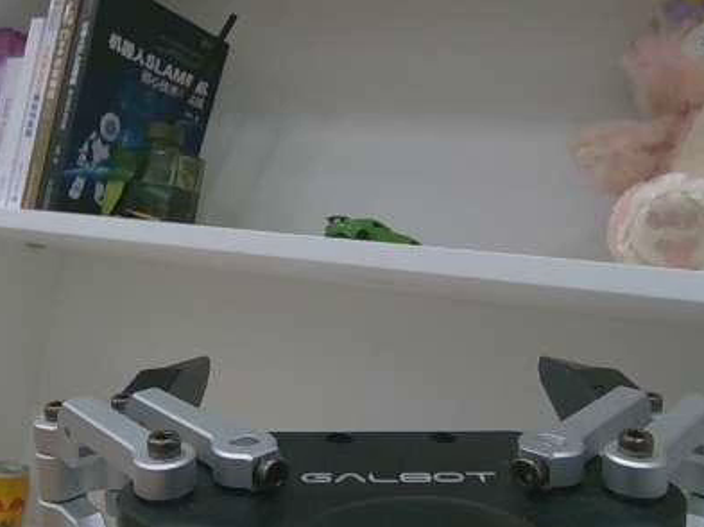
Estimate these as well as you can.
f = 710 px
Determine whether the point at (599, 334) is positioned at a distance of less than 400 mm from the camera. nope
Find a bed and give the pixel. I can't answer that: there isn't a bed in the photo.
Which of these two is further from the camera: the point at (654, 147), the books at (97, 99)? the books at (97, 99)
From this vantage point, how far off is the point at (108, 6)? Looks like 684 mm.
